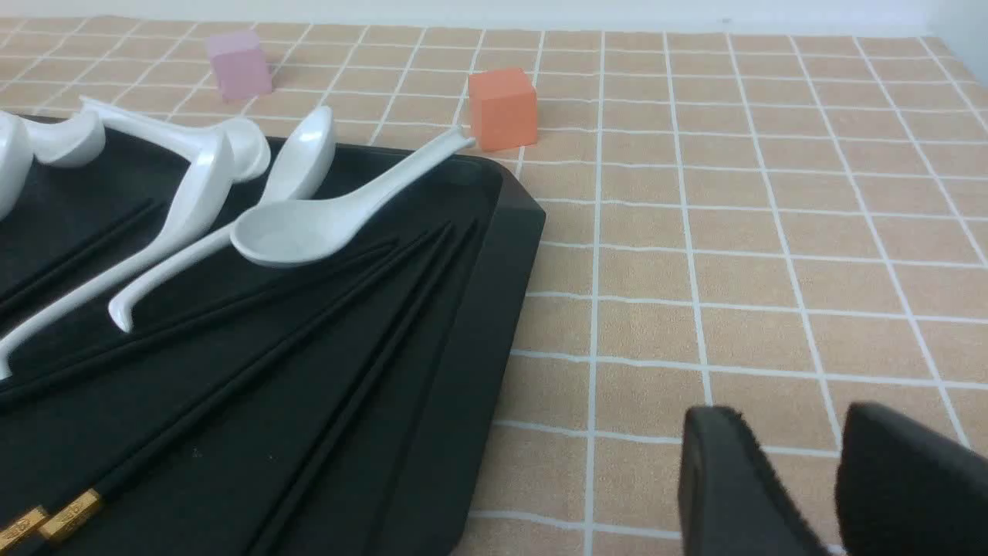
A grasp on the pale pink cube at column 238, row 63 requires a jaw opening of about 4 cm.
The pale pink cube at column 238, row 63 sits 53 cm from the camera.
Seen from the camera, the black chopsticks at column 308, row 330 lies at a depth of 34 cm.
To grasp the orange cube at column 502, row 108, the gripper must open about 4 cm.
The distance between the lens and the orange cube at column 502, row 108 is 44 cm.
